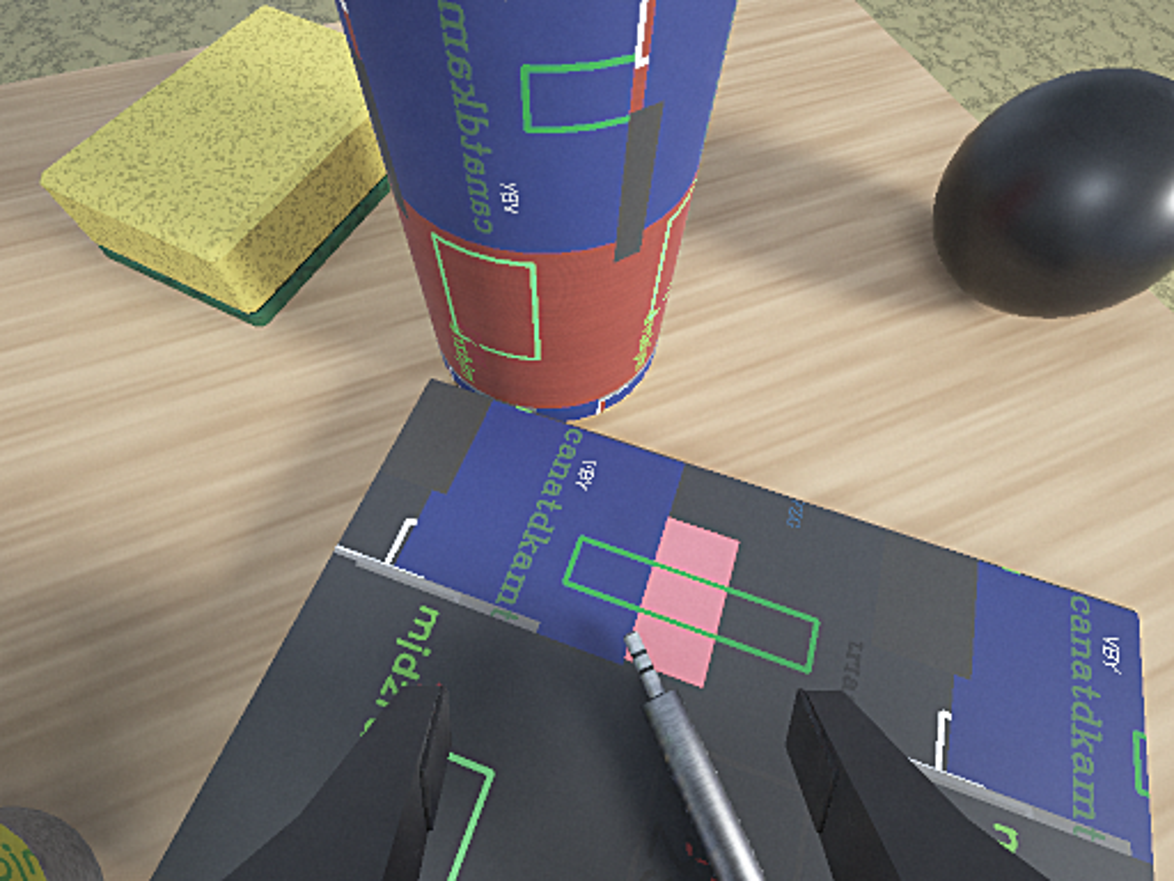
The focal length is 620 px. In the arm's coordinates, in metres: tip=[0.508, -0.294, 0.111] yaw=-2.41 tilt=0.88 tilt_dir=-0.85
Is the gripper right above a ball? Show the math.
Ball: at (1062, 196)
Going straight down, the gripper lands at: (612, 720)
Offset right in the picture ≈ 0.112 m
Offset up in the picture ≈ 0.119 m
Picture right, in the arm's axes = (cos(yaw), sin(yaw)) = (cos(-2.41), sin(-2.41)) = (-0.744, -0.668)
Picture up, in the arm's axes = (-sin(yaw), cos(yaw)) = (0.668, -0.744)
Move = offset right * picture right + offset up * picture up = 0.112 * (-0.744, -0.668) + 0.119 * (0.668, -0.744) = (-0.004, -0.163) m
Target = tip + move = (0.508, -0.294) + (-0.004, -0.163) = (0.504, -0.457) m
Length of the move = sqrt((-0.004)^2 + (-0.163)^2) = 0.163 m
Lined up (within 0.02 m)? 0.163 >= 0.02, so no
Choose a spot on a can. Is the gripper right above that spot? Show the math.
Can: at (542, 177)
Going straight down, the gripper lands at: (612, 720)
Offset right in the picture ≈ -0.015 m
Offset up in the picture ≈ 0.077 m
Picture right, in the arm's axes = (cos(yaw), sin(yaw)) = (cos(-2.41), sin(-2.41)) = (-0.744, -0.668)
Picture up, in the arm's axes = (-sin(yaw), cos(yaw)) = (0.668, -0.744)
Move = offset right * picture right + offset up * picture up = -0.015 * (-0.744, -0.668) + 0.077 * (0.668, -0.744) = (0.063, -0.047) m
Target = tip + move = (0.508, -0.294) + (0.063, -0.047) = (0.571, -0.341) m
Length of the move = sqrt(0.063^2 + (-0.047)^2) = 0.079 m
Lined up (within 0.02 m)? 0.079 >= 0.02, so no
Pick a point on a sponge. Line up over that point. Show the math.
Sponge: at (232, 168)
Going straight down, the gripper lands at: (612, 720)
Offset right in the picture ≈ -0.108 m
Offset up in the picture ≈ 0.142 m
Picture right, in the arm's axes = (cos(yaw), sin(yaw)) = (cos(-2.41), sin(-2.41)) = (-0.744, -0.668)
Picture up, in the arm's axes = (-sin(yaw), cos(yaw)) = (0.668, -0.744)
Move = offset right * picture right + offset up * picture up = -0.108 * (-0.744, -0.668) + 0.142 * (0.668, -0.744) = (0.175, -0.034) m
Target = tip + move = (0.508, -0.294) + (0.175, -0.034) = (0.683, -0.328) m
Length of the move = sqrt(0.175^2 + (-0.034)^2) = 0.178 m
Lined up before moving (within 0.02 m)? 0.178 >= 0.02, so no
